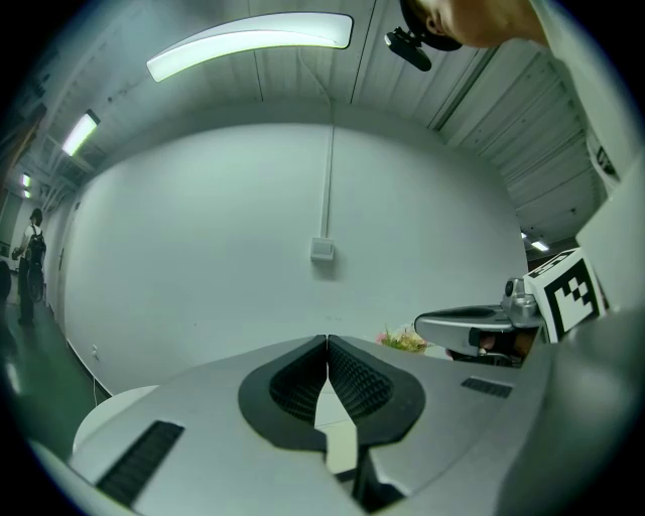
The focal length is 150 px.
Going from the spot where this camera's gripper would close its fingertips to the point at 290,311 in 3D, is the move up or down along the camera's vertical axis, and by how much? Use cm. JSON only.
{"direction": "down", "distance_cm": 14.6}

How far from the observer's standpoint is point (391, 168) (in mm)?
739

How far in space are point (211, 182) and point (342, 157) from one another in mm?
702

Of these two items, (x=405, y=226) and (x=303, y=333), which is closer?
(x=303, y=333)

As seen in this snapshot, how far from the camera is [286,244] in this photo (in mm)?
603

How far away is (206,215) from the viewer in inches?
23.59

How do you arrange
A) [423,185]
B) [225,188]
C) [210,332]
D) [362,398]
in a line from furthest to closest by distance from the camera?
[423,185], [225,188], [210,332], [362,398]

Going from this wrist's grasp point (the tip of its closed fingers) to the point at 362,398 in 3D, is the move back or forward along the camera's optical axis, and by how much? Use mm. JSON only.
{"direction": "back", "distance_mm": 51}

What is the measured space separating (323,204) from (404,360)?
0.659m

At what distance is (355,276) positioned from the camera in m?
0.603

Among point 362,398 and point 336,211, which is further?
point 336,211

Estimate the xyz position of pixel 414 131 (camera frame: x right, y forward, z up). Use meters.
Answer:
(0.687, 0.861, 0.985)

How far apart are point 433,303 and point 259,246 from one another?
0.823 metres

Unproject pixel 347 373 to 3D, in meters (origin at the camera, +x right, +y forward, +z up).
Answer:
(0.013, 0.078, -0.068)

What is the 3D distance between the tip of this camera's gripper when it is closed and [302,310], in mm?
479

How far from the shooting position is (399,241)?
0.654 m

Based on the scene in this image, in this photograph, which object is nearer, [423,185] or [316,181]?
[316,181]

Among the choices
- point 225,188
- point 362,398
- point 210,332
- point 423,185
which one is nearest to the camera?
point 362,398

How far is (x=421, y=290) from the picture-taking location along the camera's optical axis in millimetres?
621

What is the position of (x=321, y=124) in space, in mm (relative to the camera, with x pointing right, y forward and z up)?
(-19, 772, 852)

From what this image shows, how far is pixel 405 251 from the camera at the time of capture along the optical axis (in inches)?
25.49

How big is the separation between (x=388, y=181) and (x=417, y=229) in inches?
11.41

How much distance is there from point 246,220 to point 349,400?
695mm

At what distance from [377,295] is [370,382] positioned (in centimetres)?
57.9

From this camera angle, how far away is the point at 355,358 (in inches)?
2.99

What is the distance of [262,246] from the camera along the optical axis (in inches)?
23.36

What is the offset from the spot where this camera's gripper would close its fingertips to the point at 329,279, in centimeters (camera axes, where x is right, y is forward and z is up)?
(0.8, 48.1, -2.5)
